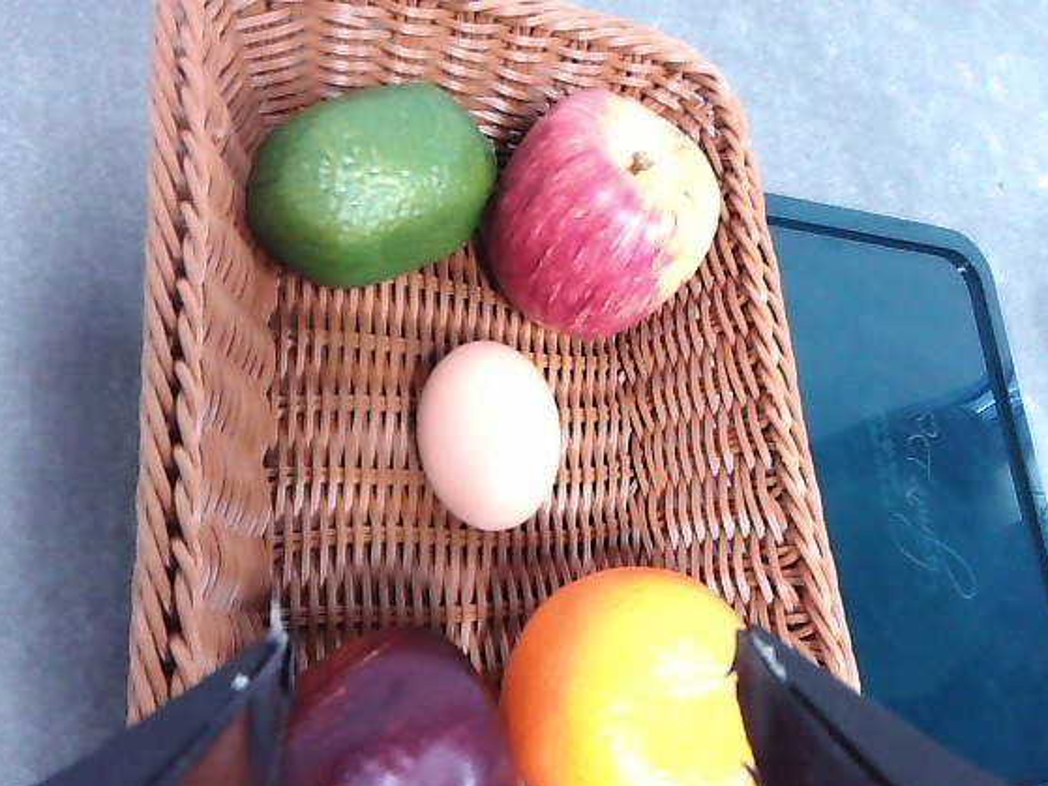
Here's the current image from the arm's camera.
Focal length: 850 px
### Given the green fruit near column 372, row 182 and the dark red fruit near column 392, row 766, return the one closer to the camera.
dark red fruit

### Please, the length of the green fruit near column 372, row 182, in centimeters? Digits only.
7.8

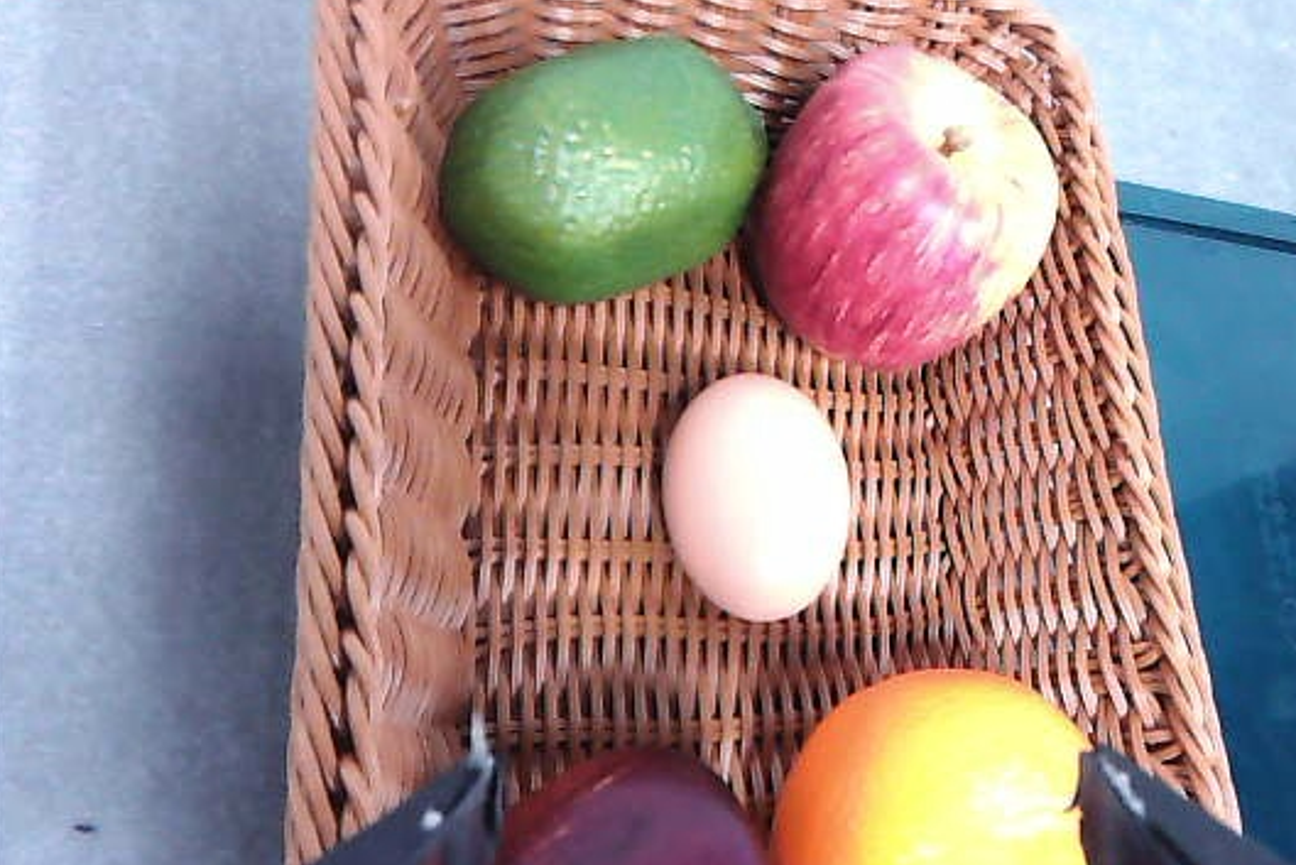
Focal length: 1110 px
### Given the basket near column 390, row 420 and the egg near column 758, row 498, return the one closer to the camera.
basket

